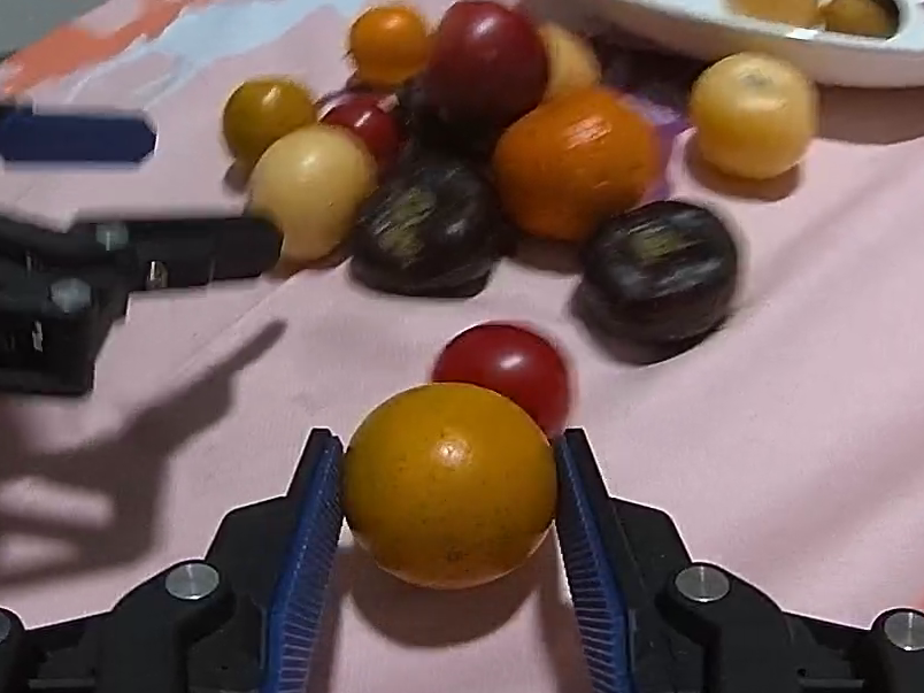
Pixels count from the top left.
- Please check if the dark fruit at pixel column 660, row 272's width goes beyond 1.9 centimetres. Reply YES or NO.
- YES
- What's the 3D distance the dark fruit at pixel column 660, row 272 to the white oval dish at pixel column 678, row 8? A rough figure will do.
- around 11 centimetres
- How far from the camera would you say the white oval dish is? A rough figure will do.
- around 22 centimetres
